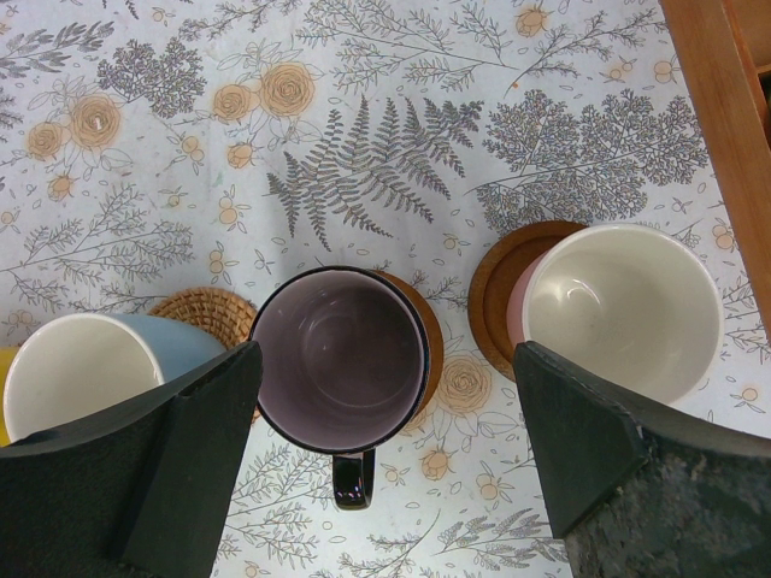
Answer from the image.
Lateral shift needed to align the end effector with the yellow cup? (in cm) left 25.0
The yellow cup: how far in front of the fingers, along the direction the hand points? (in cm) Leave out the unit. 8.4
